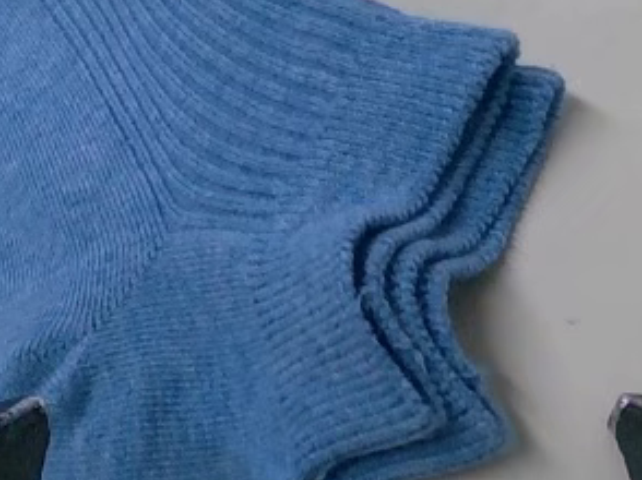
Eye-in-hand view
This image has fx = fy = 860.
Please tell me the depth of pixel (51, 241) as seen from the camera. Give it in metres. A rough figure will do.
0.15 metres

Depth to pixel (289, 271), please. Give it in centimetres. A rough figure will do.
12 centimetres

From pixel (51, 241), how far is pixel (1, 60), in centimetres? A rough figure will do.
5 centimetres

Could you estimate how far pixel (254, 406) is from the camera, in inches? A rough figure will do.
5 inches

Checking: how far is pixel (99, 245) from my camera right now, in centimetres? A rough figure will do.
15 centimetres

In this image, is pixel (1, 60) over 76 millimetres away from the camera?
yep

